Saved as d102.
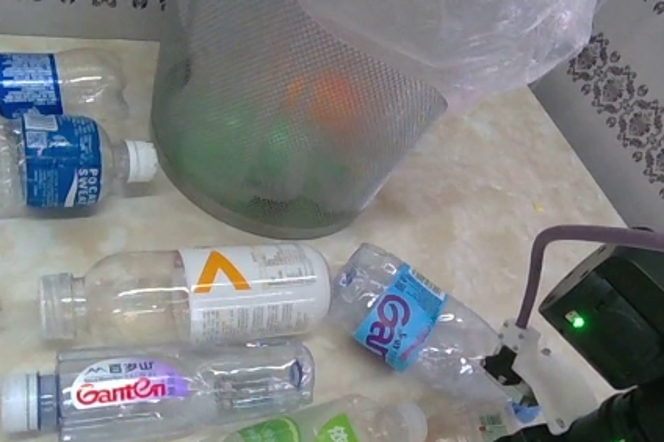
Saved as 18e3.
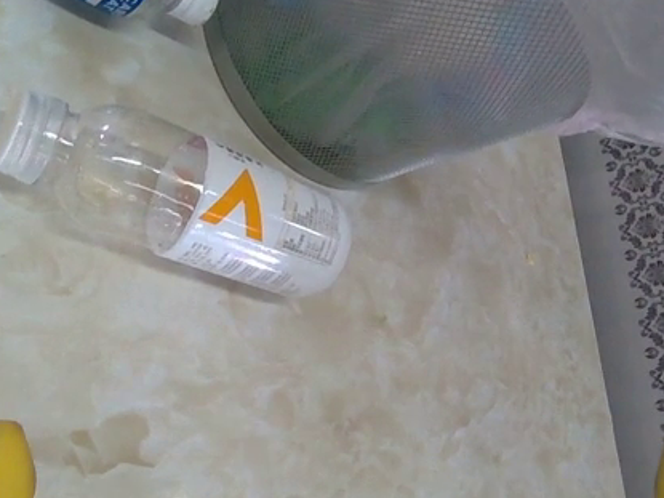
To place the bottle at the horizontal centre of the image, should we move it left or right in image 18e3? Right
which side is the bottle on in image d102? Left
